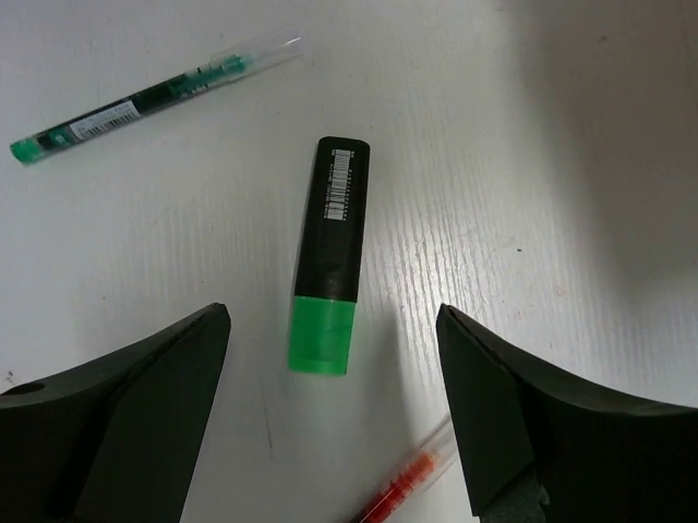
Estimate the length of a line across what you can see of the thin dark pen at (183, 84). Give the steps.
Real size ≈ 14.2 cm
Edges: (13, 155), (300, 37)
Size in pixels = √((300 − 13)² + (155 − 37)²) = 310 px
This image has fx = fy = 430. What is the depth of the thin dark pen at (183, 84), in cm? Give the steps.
Depth = focal length × real size ÷ size in pixels = 430 × 14.2 ÷ 310 = 19.7 cm
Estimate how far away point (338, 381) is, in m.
0.193
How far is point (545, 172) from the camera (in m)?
0.203
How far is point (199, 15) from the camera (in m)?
0.204
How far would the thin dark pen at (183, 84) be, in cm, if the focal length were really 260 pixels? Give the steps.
Depth = focal length × real size ÷ size in pixels = 260 × 14.2 ÷ 310 = 11.9 cm
